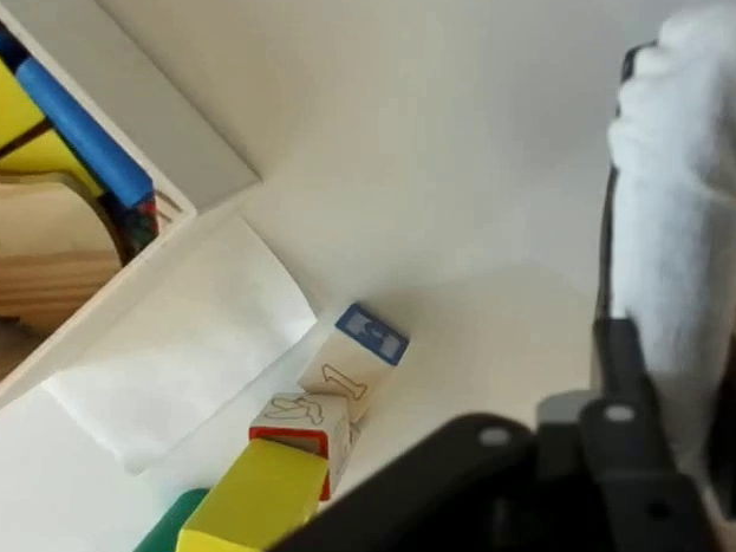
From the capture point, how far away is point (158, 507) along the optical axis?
16.37 inches

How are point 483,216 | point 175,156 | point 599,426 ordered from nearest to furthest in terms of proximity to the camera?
point 599,426, point 175,156, point 483,216

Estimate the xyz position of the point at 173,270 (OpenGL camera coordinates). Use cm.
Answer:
(-7.9, 0.2, -37.5)

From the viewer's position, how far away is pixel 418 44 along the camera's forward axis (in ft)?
1.089

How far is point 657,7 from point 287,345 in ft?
0.660

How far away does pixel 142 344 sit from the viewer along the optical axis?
1.286ft

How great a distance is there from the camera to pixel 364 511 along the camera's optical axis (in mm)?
105

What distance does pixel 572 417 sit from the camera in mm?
129

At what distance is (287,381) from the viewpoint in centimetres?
38.2

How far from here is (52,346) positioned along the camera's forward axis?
33.1 cm

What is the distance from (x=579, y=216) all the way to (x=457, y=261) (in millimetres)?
53

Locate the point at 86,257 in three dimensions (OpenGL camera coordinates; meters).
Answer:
(-0.109, 0.007, -0.364)

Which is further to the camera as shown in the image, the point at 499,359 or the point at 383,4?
the point at 499,359

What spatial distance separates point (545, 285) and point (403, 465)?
0.792 ft

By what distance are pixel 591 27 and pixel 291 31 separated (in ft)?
0.374

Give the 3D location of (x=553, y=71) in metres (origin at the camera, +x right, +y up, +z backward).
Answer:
(0.070, 0.077, -0.323)

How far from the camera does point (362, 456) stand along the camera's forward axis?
0.386m

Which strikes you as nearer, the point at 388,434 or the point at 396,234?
the point at 396,234

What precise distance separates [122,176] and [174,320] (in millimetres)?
73

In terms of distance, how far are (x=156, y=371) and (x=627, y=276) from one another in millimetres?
283

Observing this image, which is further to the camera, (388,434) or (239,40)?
(388,434)

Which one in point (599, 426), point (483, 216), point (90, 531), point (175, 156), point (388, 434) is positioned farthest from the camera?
point (90, 531)

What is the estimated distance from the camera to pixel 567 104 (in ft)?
1.065
